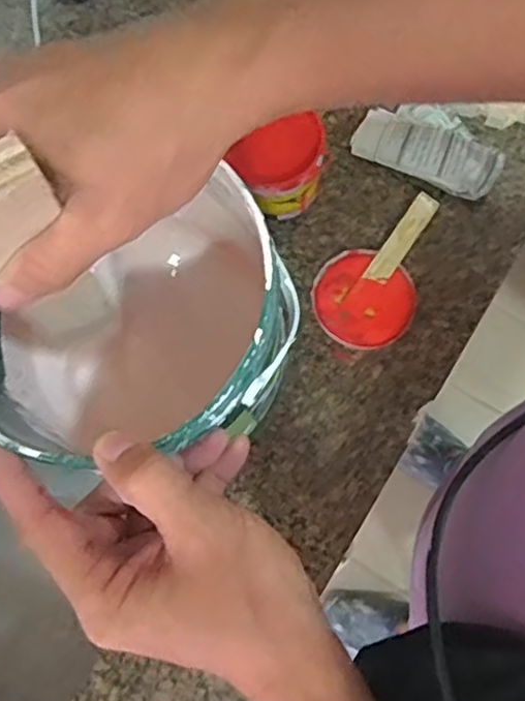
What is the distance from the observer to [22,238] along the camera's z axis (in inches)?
10.56

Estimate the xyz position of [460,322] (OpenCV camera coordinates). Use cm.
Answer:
(15.5, -2.2, 51.8)

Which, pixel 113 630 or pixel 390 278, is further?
pixel 390 278

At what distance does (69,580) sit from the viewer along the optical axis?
0.287 meters

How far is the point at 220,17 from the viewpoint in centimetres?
23.8

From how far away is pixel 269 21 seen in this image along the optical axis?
23.9 centimetres

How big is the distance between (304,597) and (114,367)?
268 mm

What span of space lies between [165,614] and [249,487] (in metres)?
0.231

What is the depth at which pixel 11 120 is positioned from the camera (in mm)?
241

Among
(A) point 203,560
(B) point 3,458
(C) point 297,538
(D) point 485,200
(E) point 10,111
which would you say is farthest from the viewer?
(D) point 485,200

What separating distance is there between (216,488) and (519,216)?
0.350 m

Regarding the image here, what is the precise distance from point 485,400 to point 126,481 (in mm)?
1255

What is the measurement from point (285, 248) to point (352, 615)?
3.160 feet

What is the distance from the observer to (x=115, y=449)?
0.959 feet

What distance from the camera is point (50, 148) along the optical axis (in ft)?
0.809

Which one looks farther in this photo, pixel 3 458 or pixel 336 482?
pixel 336 482

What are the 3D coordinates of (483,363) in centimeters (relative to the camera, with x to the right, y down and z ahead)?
(47.4, 2.7, 142.6)

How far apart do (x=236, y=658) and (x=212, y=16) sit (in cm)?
24.4

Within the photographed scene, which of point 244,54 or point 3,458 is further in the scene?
point 3,458

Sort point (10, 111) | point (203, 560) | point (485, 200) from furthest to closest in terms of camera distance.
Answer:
point (485, 200), point (203, 560), point (10, 111)

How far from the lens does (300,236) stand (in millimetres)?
543

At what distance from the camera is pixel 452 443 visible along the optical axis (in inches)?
52.85

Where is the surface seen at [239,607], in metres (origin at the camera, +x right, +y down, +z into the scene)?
(-0.008, 0.100, 0.271)
